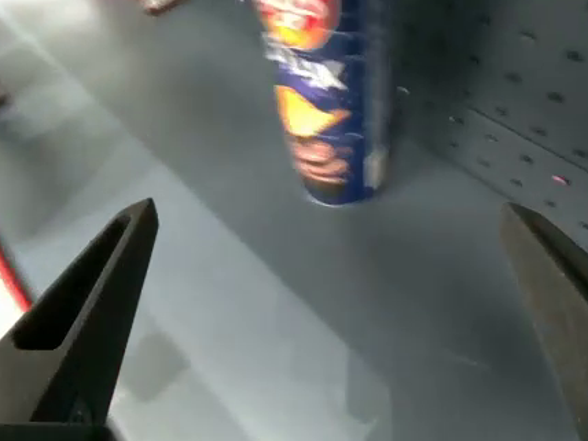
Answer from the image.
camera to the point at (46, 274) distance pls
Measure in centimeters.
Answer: 33.6
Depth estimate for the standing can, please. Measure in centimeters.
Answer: 23.7
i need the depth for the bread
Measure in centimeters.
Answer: no bread in view
